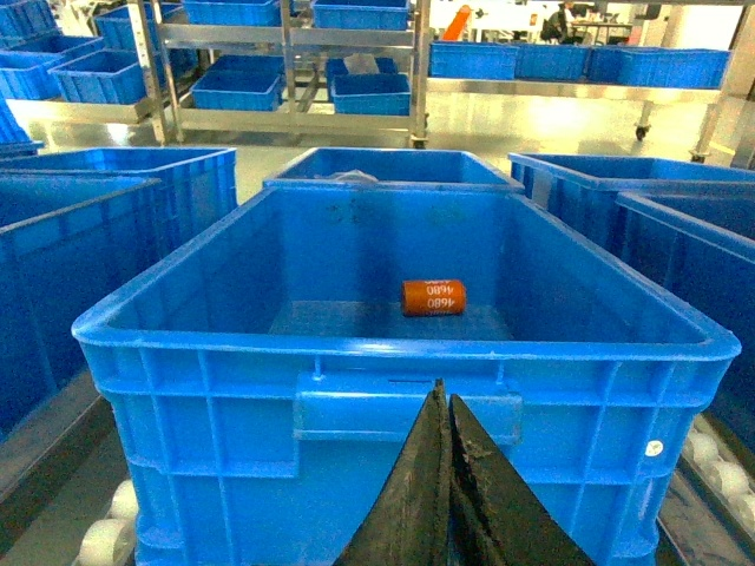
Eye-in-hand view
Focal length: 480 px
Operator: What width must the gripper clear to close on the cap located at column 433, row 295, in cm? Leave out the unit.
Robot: 4.5
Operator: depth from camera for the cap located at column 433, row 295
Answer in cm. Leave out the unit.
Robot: 60.0
